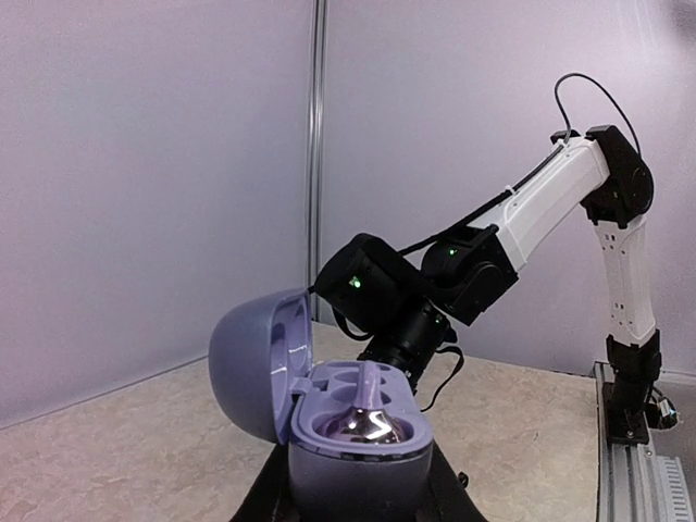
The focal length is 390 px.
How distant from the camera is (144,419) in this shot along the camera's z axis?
0.48 m

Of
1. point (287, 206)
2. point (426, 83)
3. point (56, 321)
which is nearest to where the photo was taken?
point (56, 321)

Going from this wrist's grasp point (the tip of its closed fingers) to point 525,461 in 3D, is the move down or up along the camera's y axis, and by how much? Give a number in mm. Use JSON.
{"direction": "down", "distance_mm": 208}

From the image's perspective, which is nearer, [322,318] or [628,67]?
[628,67]

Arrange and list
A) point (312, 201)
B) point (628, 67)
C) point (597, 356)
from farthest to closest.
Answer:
1. point (312, 201)
2. point (597, 356)
3. point (628, 67)

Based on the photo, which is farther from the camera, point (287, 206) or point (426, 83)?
point (287, 206)

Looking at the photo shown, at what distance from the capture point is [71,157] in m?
0.48

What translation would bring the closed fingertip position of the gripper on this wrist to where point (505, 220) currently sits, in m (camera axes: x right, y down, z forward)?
(0.141, -0.088, 0.235)

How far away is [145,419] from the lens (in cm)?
48.2

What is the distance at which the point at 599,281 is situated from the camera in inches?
26.66

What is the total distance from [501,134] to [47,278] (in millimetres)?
889

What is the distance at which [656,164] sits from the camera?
57.6 cm

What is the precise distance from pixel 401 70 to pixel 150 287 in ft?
2.39

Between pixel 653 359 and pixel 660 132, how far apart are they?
0.46 meters

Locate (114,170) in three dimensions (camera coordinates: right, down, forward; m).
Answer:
(-0.393, -0.154, 0.550)

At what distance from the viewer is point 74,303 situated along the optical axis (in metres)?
0.51

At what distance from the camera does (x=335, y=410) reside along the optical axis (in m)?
0.07

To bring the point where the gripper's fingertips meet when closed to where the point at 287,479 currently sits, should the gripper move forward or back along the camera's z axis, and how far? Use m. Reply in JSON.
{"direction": "back", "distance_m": 0.017}

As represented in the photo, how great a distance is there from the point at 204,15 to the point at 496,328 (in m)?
0.92

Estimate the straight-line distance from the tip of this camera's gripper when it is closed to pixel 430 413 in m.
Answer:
0.51

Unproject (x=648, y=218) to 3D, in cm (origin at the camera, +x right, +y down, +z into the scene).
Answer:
(59.9, -8.7, 60.3)

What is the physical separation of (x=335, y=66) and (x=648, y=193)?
2.684 feet

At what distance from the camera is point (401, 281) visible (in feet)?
1.04

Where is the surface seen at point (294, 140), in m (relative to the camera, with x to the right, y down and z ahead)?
(-0.138, -0.305, 0.932)

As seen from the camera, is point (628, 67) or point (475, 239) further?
point (628, 67)

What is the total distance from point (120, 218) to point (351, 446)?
0.65m

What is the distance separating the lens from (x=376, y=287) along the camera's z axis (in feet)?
1.01
